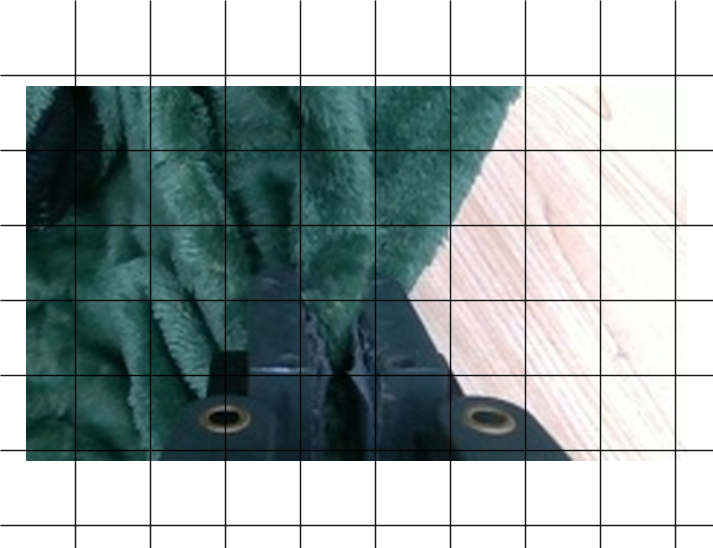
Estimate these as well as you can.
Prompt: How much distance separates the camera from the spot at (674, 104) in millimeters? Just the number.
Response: 275

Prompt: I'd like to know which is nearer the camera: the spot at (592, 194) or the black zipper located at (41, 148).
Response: black zipper located at (41, 148)

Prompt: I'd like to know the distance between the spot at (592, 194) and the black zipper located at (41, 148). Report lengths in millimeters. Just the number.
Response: 196

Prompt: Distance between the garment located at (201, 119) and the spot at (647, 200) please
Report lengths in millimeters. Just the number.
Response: 199

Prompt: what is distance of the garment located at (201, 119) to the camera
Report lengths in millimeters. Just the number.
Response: 109

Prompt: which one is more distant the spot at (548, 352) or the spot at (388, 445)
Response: spot at (548, 352)

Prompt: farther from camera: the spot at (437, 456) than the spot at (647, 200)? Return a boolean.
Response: False

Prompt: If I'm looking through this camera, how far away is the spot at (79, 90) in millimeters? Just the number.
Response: 123

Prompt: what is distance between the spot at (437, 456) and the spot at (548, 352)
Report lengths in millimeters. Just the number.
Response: 160

